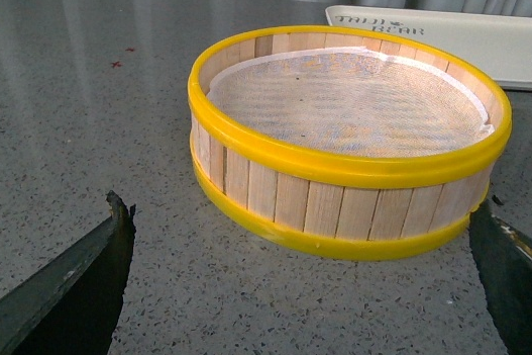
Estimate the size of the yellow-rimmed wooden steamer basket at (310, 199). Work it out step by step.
Physical size ≈ 17.6 cm
Opposite edges: (192, 125), (495, 161)
Size in pixels = √((495 − 192)² + (161 − 125)²) = 305 px
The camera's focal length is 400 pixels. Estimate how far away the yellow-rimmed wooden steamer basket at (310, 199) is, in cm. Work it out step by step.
Distance from the camera = focal length × physical size / size in pixels = 400 × 17.6 / 305 = 23.1 cm
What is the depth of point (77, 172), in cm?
28.3
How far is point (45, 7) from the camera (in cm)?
63.1
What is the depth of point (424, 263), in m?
0.23
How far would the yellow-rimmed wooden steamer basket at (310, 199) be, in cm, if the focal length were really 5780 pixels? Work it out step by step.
Distance from the camera = focal length × physical size / size in pixels = 5780 × 17.6 / 305 = 333.5 cm
